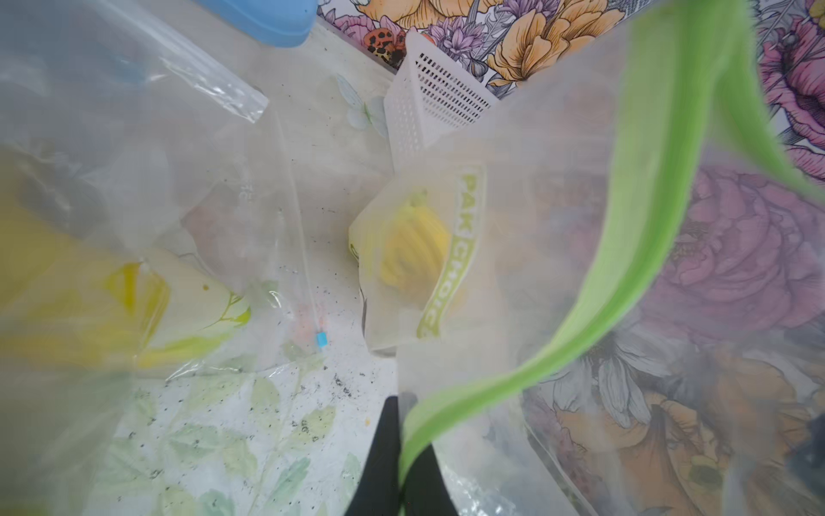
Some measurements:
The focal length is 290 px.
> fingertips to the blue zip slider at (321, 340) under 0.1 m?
No.
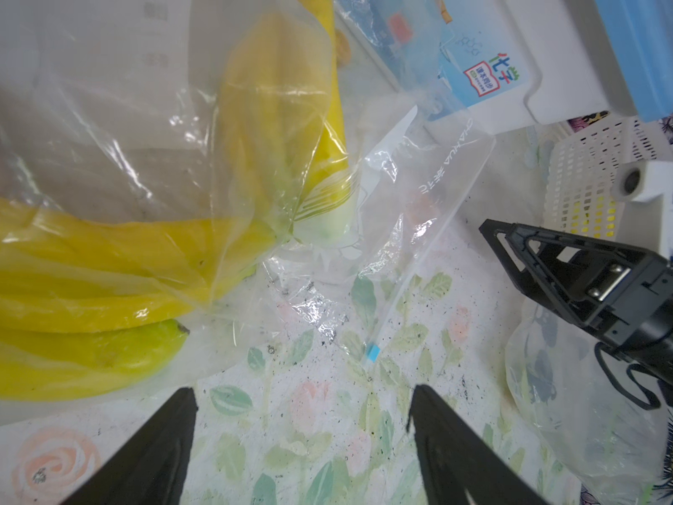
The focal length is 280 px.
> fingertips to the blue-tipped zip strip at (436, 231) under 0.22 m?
No.
